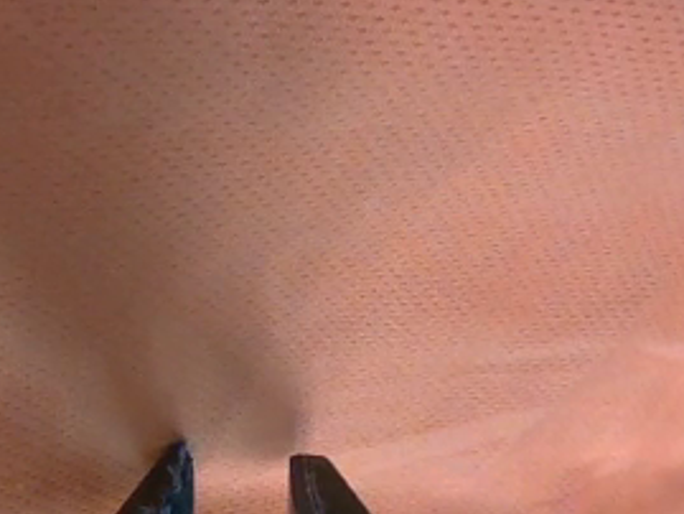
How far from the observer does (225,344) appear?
128 millimetres

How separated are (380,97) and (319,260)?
2.3 centimetres

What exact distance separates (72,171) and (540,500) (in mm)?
130

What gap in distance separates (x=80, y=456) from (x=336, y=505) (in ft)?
0.124

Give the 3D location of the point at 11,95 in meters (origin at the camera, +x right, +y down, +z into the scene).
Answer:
(-0.031, -0.015, 0.092)

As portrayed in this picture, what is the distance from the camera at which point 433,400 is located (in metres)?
0.157

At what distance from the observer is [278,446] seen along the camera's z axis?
0.485 feet

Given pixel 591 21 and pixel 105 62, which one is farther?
pixel 591 21

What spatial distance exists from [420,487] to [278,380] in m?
0.049

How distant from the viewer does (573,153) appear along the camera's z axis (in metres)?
0.130

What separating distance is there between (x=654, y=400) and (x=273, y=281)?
0.096 meters

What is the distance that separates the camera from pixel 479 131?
120 mm

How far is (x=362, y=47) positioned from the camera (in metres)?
0.105

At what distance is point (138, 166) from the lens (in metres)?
0.104

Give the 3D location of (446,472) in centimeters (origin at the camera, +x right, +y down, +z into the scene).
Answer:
(1.8, 3.8, 17.5)

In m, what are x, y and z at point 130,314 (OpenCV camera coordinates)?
(-0.025, 0.007, 0.117)

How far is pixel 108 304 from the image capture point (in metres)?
0.115

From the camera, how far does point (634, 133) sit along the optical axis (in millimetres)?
131

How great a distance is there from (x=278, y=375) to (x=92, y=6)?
0.204 feet
